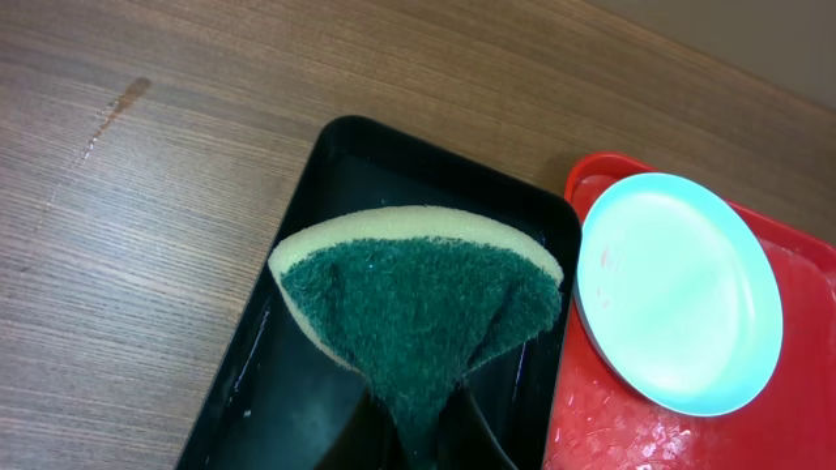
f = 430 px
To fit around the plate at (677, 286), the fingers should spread 19 cm.
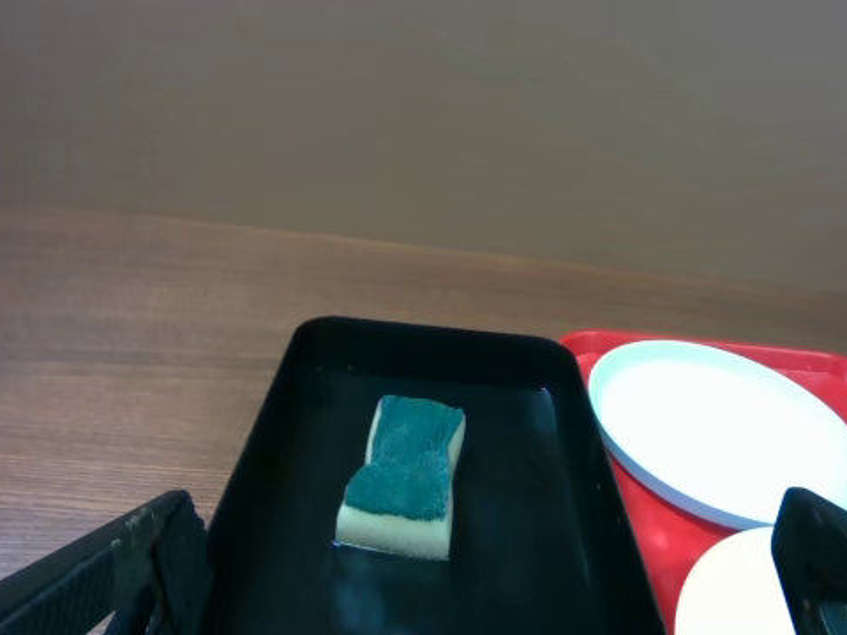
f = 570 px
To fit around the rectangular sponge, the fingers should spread 5 cm.
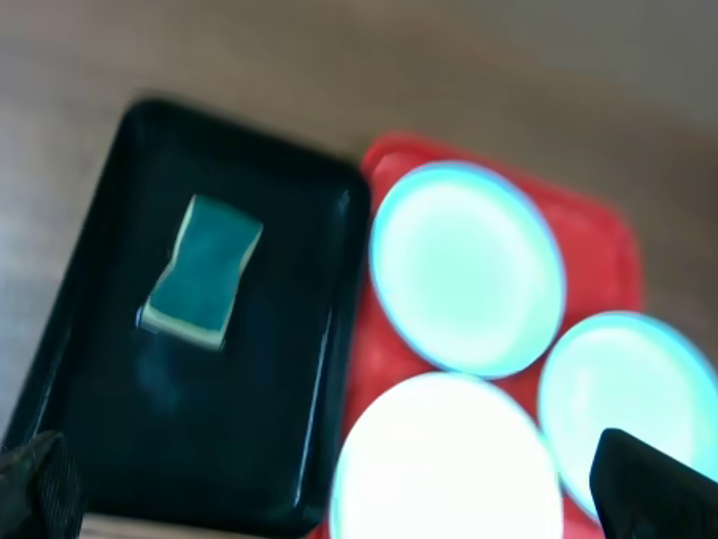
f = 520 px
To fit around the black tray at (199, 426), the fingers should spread 19 cm.
